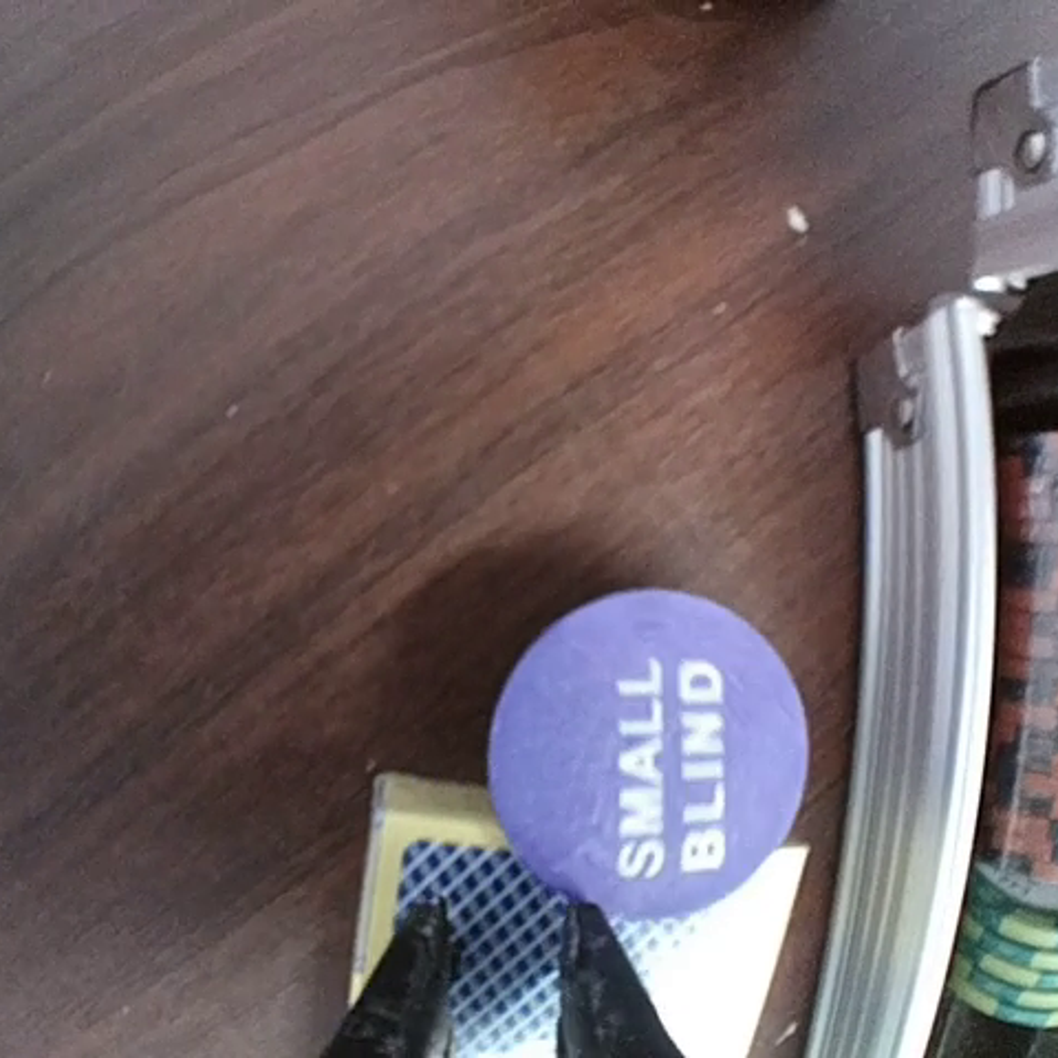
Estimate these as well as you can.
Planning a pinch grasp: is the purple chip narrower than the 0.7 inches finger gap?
No.

